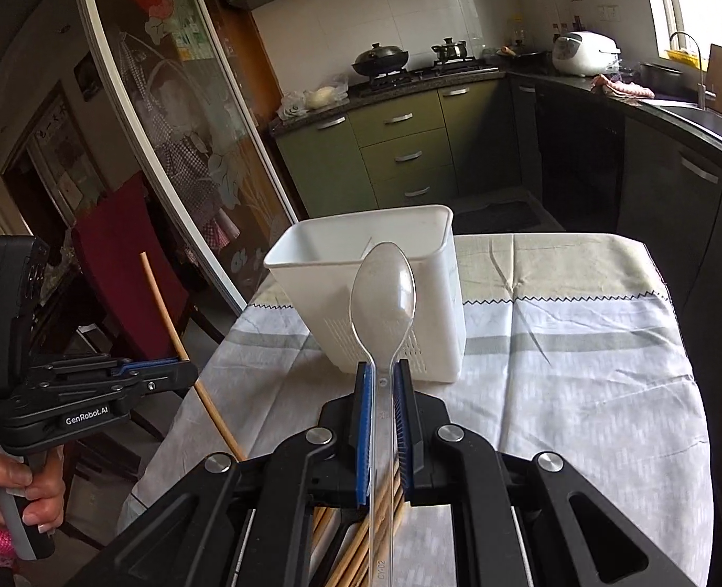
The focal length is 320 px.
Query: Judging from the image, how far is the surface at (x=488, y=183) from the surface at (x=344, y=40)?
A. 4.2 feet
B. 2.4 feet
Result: A
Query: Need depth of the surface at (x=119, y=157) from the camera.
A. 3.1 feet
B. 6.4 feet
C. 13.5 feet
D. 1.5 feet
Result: B
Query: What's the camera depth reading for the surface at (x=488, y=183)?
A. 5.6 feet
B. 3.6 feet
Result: A
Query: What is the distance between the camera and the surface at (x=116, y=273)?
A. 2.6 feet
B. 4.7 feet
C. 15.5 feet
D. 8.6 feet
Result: A
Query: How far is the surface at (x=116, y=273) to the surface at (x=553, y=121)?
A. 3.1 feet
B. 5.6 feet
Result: B
